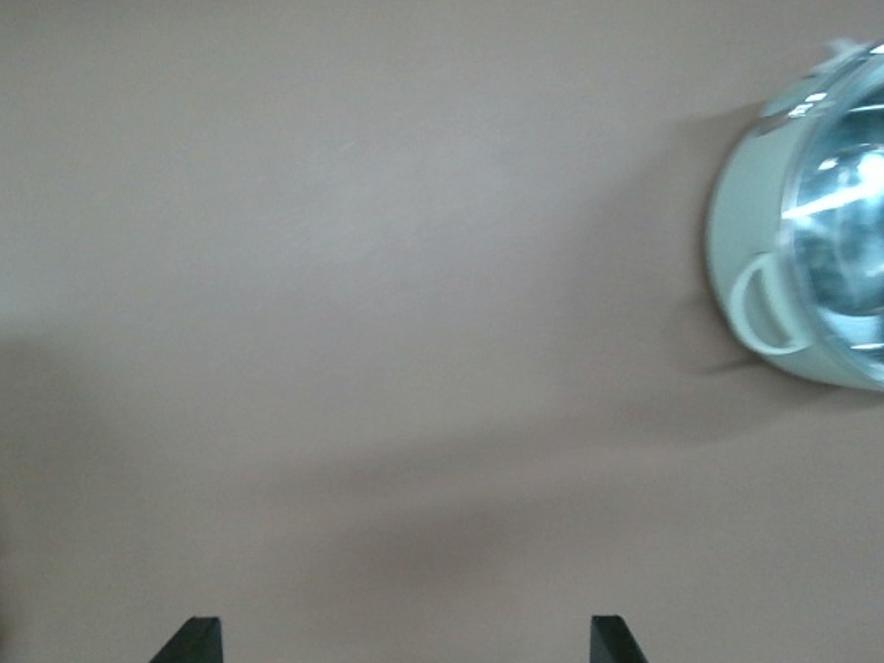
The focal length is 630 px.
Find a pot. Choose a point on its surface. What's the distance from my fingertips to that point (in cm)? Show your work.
Where the fingertips would meet: pixel (407, 630), depth ≈ 16.4 cm
Pot: pixel (862, 242), depth ≈ 49.6 cm
Ahead = object depth - fingertip depth = 49.6 - 16.4 = 33.2 cm
Right of the fingertips ≈ 34.3 cm
Down from the fingertips ≈ -18.3 cm
Total distance = √(ahead² + right² + down²) = √(33.2² + 34.3² + (-18.3)²) = 51.1 cm
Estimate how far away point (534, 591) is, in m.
0.581
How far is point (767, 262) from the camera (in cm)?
41.4
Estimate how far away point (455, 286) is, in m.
0.539
